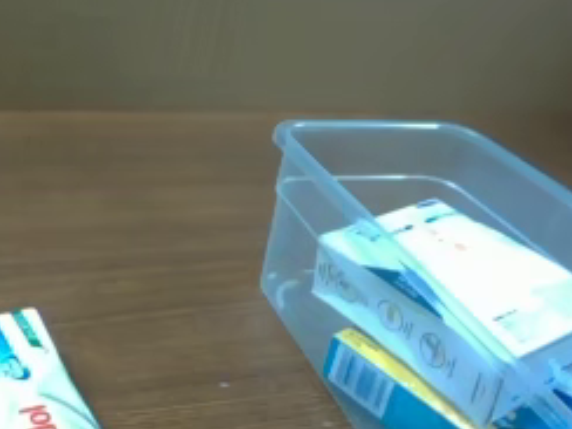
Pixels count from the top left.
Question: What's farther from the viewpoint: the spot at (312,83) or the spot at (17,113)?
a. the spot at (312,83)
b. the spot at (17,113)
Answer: a

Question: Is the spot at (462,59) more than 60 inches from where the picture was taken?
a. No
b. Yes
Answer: a

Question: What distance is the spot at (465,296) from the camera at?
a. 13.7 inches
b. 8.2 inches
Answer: a

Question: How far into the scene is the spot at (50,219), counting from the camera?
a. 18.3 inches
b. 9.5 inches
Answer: a

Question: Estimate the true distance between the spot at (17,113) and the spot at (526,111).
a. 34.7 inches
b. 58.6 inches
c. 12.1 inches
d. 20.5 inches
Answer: d

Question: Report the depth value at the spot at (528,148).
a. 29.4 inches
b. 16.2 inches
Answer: a

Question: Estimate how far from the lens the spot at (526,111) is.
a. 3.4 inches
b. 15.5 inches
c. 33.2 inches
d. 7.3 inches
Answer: c

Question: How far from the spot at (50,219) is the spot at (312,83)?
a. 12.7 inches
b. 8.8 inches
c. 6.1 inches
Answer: a

